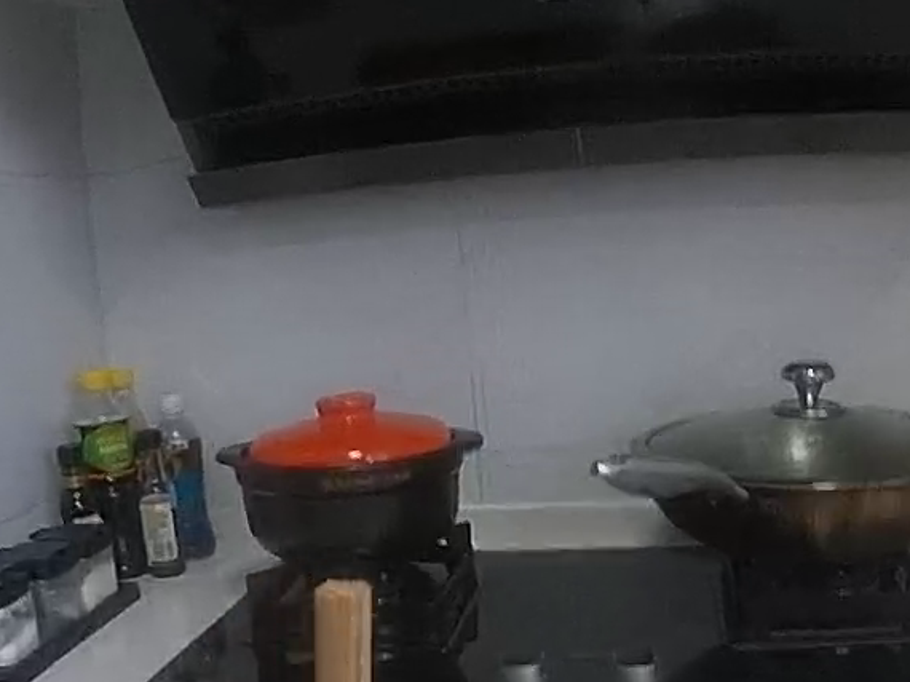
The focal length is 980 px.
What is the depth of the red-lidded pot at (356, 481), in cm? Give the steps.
Actual span: about 20.1 cm
Edges: (241, 489), (461, 466)
Span in pixels = sqrt((461 - 241)^2 + (489 - 466)^2) = 221 px
Distance = focal length * actual span / span in pixels = 980 * 20.1 / 221 = 89.1 cm
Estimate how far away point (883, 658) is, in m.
0.701
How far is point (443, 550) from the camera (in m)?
0.920
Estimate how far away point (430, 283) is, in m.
1.133
